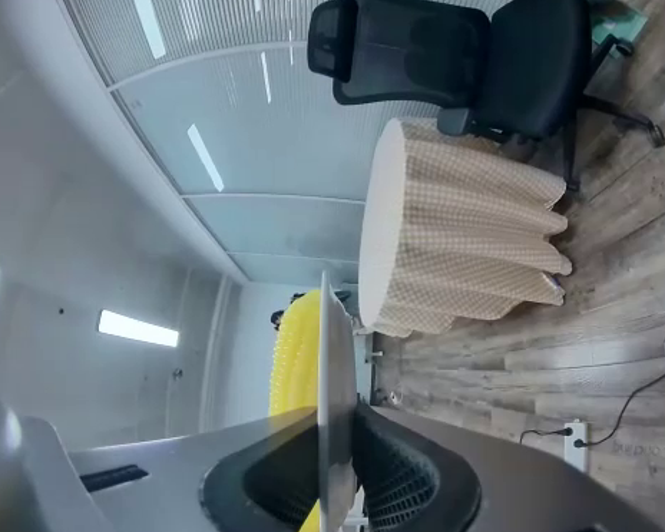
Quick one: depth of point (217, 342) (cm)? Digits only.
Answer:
309.8
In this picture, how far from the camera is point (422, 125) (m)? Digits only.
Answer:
0.691
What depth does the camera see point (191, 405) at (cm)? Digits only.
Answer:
265.2
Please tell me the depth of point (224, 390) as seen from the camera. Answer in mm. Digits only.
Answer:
3157
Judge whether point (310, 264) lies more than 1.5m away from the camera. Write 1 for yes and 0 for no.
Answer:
1
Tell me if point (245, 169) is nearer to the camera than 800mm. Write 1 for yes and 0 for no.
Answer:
0
